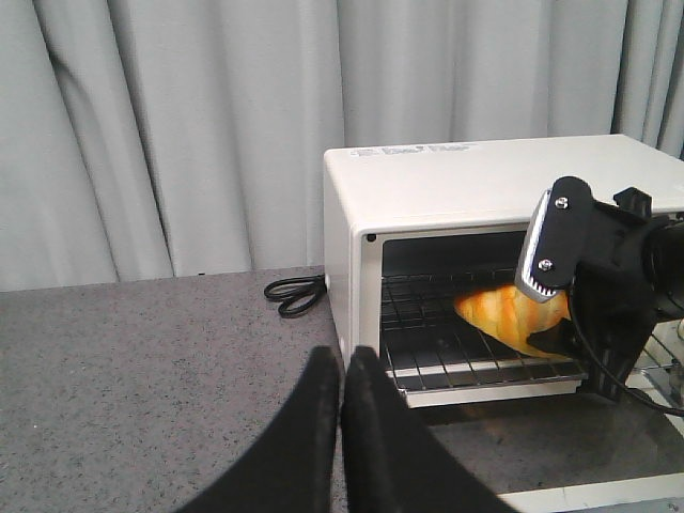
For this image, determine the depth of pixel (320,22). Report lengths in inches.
It's roughly 23.8 in from the lens.
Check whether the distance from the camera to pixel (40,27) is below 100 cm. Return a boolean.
true
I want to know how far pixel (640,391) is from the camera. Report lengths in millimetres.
Roughly 473 mm from the viewpoint.
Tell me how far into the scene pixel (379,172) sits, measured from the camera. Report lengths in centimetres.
The camera is 50.0 cm from pixel (379,172).
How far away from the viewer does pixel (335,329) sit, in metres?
Looks like 0.614 m.
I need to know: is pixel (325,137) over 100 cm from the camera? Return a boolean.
false
